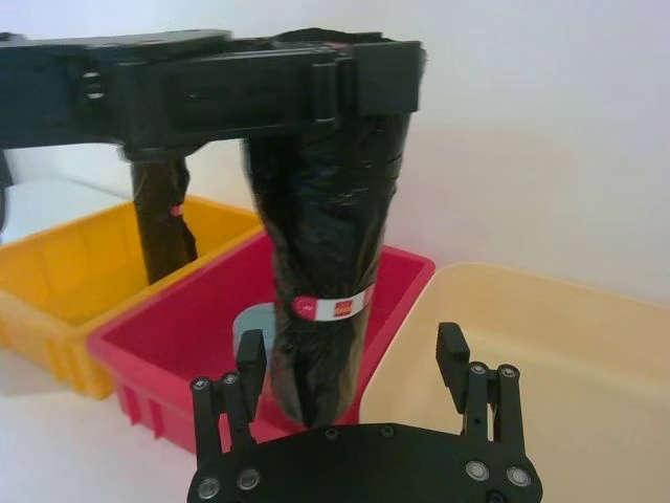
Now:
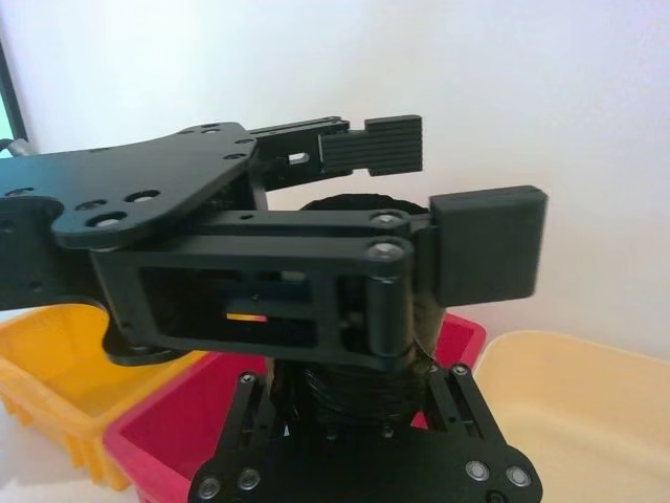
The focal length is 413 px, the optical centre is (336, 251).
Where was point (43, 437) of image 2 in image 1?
[24, 358]
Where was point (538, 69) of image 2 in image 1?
[485, 24]
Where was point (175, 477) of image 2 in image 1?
[155, 368]
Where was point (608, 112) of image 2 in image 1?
[543, 65]
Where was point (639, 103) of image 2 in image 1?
[568, 57]
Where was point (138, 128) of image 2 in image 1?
hidden
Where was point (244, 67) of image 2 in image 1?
[212, 17]
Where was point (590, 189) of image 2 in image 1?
[528, 136]
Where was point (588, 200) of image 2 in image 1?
[526, 146]
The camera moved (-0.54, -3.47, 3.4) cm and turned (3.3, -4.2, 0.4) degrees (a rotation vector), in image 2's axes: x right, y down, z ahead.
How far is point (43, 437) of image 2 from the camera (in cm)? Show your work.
Same point in image 1: (24, 358)
Lens distortion: small
With the camera's turn undone = (24, 358) rotated by (-3.3, 4.2, -0.4) degrees = (65, 380)
Parallax in y = 380 − 437 = -57 px
Pixels from centre = 380 − 251 = 129 px
Depth = (focal length × move down − pixels from centre × move ahead) ÷ parallax = (413 × (-3.47) − 129 × 3.4) ÷ (-57) = (-1433.11 − 438.6) ÷ (-57) = -1871.71 ÷ (-57) = 32.8 cm
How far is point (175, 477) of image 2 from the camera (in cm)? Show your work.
Same point in image 1: (155, 368)
Lens distortion: small
With the camera's turn undone = (155, 368) rotated by (-3.3, 4.2, -0.4) degrees = (188, 392)
Parallax in y = 392 − 477 = -85 px
Pixels from centre = 392 − 251 = 141 px
Depth = (focal length × move down − pixels from centre × move ahead) ÷ parallax = (413 × (-3.47) − 141 × 3.4) ÷ (-85) = (-1433.11 − 479.4) ÷ (-85) = -1912.51 ÷ (-85) = 22.5 cm
